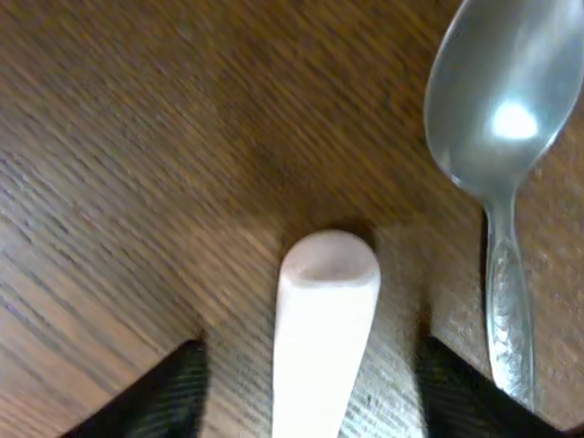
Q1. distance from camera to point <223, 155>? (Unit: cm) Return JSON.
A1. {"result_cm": 8.6}

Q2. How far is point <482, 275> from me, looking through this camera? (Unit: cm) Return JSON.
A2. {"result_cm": 8.9}

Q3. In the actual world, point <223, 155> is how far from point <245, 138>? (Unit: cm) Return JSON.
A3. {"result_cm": 0.6}

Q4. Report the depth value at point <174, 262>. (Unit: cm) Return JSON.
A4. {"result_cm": 9.3}

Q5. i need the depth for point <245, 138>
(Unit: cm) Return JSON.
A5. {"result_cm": 8.4}

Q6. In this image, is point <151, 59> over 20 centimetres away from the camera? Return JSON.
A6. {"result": false}

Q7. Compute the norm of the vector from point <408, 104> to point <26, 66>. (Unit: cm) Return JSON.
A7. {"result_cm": 7.9}

